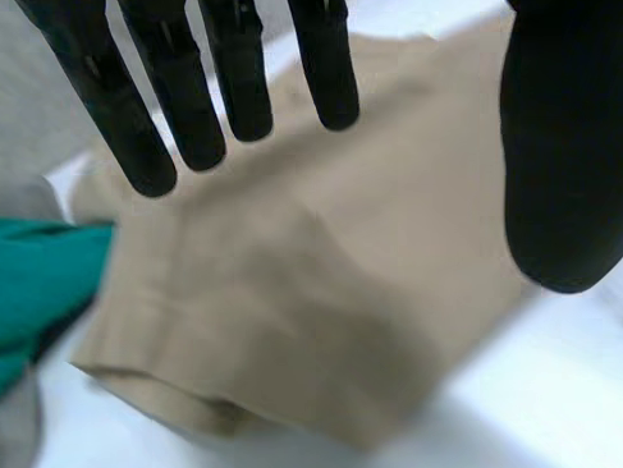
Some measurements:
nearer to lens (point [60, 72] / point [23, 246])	Point [23, 246]
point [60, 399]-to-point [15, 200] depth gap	0.169 meters
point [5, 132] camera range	0.652 meters
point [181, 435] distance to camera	0.232 meters
